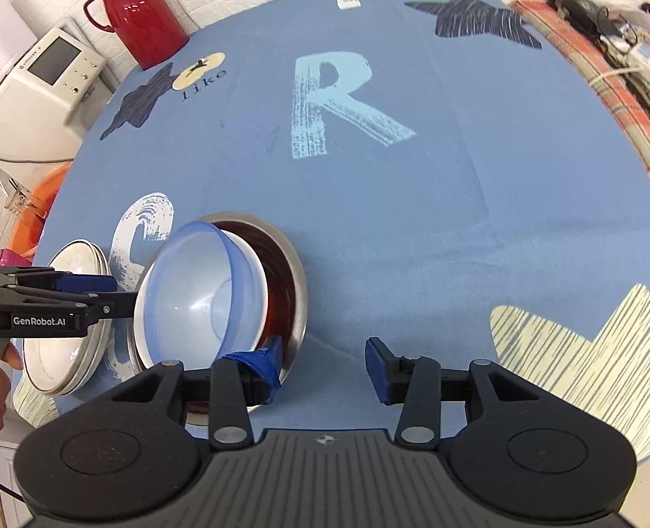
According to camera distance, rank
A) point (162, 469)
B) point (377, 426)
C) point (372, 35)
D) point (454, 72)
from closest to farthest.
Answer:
point (162, 469)
point (377, 426)
point (454, 72)
point (372, 35)

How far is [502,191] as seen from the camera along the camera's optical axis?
0.220 meters

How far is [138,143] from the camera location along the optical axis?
403 mm

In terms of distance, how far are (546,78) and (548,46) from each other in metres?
0.099

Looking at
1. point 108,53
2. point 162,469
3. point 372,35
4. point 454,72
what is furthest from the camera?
point 108,53

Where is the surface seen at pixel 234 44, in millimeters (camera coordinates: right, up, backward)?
(-164, 400, -464)

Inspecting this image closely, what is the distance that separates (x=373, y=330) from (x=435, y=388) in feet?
0.441

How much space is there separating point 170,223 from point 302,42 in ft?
1.081

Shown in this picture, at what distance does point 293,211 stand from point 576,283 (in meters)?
0.232

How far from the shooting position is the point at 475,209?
221mm

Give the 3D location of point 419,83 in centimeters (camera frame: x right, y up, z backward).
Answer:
(10.0, 19.3, -29.2)

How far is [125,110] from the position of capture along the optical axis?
49.1 cm

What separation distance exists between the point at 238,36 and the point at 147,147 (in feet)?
0.976

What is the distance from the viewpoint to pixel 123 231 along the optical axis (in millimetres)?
324

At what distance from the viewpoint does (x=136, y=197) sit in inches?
13.52

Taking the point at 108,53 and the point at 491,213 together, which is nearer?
the point at 491,213

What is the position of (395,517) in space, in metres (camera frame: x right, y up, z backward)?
(0.011, -0.038, -0.036)

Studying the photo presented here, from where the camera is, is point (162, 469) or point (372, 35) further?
point (372, 35)

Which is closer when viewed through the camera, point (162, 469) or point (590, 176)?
point (162, 469)

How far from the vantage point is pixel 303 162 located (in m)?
0.284

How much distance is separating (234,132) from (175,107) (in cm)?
17.2

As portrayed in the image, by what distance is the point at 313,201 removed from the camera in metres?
0.262

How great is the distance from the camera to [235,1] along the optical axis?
21.46 inches
